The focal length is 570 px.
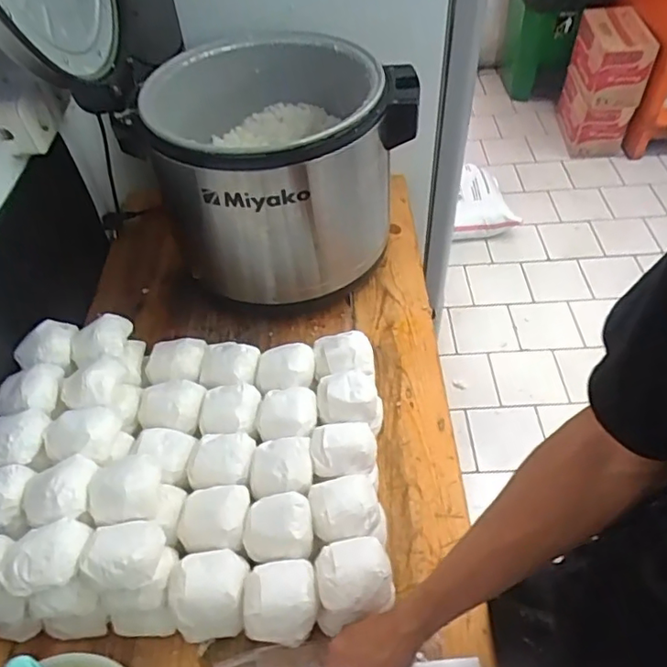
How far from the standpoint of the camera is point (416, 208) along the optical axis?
1.257m

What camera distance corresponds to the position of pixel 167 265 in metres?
1.078

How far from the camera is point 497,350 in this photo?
1.741 m

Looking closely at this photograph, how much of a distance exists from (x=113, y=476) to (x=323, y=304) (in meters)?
0.431

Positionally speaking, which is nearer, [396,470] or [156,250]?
[396,470]

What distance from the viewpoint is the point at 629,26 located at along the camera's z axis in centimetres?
207.6

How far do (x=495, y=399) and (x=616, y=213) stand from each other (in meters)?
0.973

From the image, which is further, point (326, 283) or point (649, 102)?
point (649, 102)

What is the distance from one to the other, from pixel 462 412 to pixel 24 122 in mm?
1241

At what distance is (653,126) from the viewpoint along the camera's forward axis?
211.2 cm

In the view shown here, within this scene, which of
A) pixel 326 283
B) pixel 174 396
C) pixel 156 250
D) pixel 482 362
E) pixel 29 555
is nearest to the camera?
pixel 29 555

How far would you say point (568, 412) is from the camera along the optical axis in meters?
1.599

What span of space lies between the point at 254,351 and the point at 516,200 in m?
1.689

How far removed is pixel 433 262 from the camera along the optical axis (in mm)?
1413

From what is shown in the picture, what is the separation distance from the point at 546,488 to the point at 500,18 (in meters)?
2.511

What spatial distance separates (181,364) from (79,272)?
0.391 meters

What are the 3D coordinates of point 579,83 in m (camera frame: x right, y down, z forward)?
(0.938, -0.952, 2.184)

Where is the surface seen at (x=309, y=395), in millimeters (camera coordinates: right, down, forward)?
(-32, 81, 751)

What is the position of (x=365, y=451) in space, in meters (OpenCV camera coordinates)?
(0.039, 0.144, 0.701)

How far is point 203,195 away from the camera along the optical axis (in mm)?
759

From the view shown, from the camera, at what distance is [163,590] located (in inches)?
24.58

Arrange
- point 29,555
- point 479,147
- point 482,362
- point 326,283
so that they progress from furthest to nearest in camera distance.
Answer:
point 479,147 → point 482,362 → point 326,283 → point 29,555

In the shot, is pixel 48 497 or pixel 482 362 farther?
pixel 482 362
